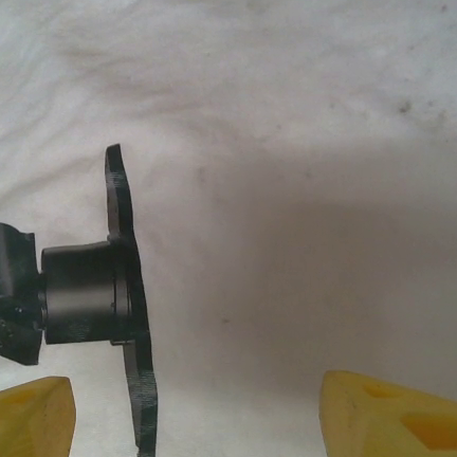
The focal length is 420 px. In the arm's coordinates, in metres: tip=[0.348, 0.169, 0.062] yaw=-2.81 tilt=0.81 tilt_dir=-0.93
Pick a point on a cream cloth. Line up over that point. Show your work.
Cream cloth: pixel (292, 123)
Spot straight below the gripper: (242, 386)
Gap right in the picture: about 0.025 m
Gap up in the picture: about 0.093 m
Picture right, in the arm's axes = (cos(yaw), sin(yaw)) = (cos(-2.81), sin(-2.81)) = (-0.946, -0.326)
Picture up, in the arm's axes = (-sin(yaw), cos(yaw)) = (0.326, -0.946)
Move = gap right * picture right + gap up * picture up = 0.025 * (-0.946, -0.326) + 0.093 * (0.326, -0.946) = (0.007, -0.096) m
Goal = tip + move = (0.348, 0.169) + (0.007, -0.096) = (0.355, 0.073) m
Distance to move = sqrt(0.007^2 + (-0.096)^2) = 0.096 m
Lined up already (within 0.02 m)? 0.096 >= 0.02, so no
